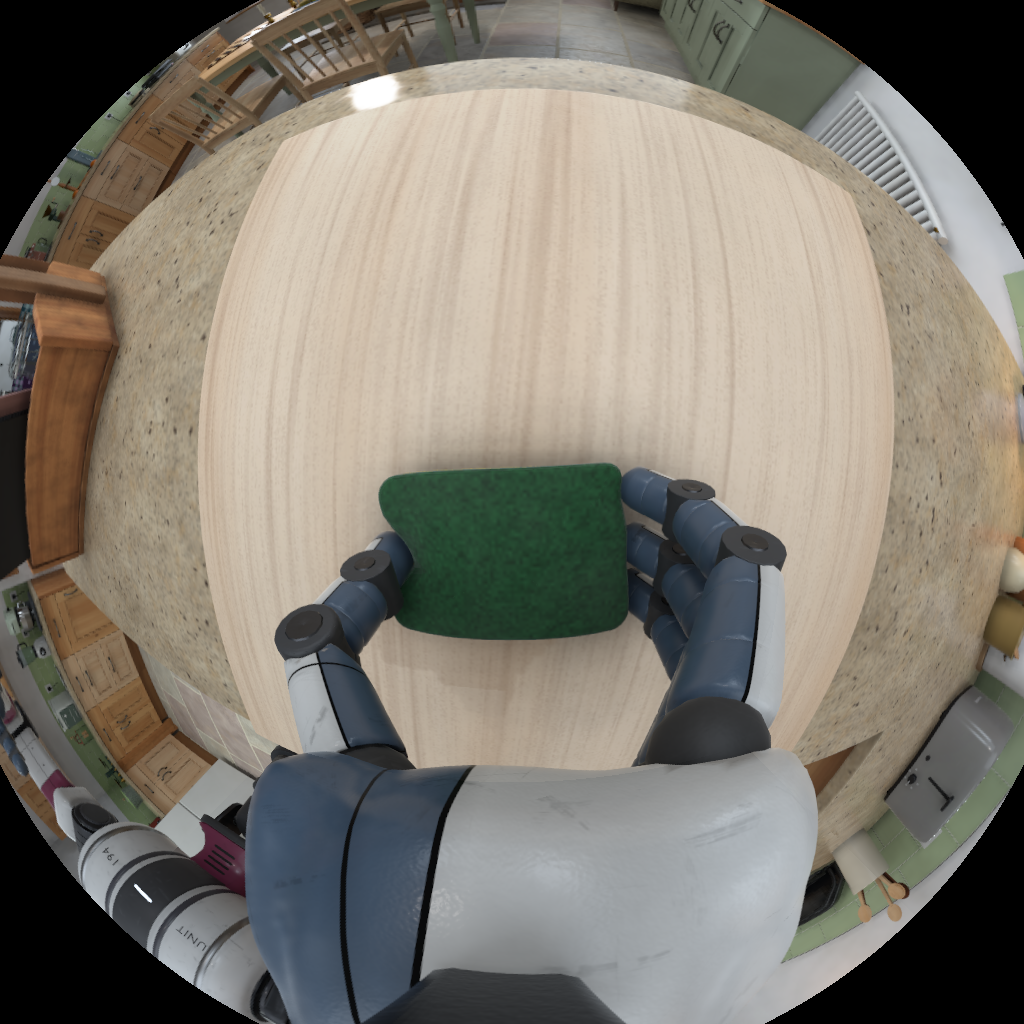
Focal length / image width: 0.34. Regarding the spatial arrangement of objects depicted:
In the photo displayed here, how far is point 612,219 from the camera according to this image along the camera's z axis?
0.399 feet

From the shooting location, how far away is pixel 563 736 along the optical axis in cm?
17.2

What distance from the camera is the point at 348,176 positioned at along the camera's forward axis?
122mm

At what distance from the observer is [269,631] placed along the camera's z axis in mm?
177

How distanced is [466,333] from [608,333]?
0.207 feet

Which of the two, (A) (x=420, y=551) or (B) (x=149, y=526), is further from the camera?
(B) (x=149, y=526)

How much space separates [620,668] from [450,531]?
0.379 feet

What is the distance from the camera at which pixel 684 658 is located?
0.051m

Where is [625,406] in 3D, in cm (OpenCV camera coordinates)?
(4.9, -4.6, 13.9)

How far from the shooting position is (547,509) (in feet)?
0.385

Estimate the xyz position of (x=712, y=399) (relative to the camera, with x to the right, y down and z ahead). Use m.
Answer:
(0.093, -0.052, 0.135)

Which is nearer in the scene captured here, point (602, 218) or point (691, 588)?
point (691, 588)

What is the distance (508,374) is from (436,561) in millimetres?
84

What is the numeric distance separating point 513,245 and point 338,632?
6.81 inches

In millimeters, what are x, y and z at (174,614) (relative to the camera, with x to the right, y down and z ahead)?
(-360, 109, 228)

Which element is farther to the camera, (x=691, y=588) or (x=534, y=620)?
(x=534, y=620)

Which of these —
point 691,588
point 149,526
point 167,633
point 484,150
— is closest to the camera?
point 691,588

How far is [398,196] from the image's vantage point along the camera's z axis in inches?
4.93

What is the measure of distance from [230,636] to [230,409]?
162 millimetres

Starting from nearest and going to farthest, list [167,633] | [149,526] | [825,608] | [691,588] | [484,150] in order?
[691,588]
[484,150]
[825,608]
[149,526]
[167,633]

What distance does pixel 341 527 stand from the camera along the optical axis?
0.159 meters

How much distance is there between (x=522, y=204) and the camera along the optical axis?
0.405 ft

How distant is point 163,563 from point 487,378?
369 millimetres
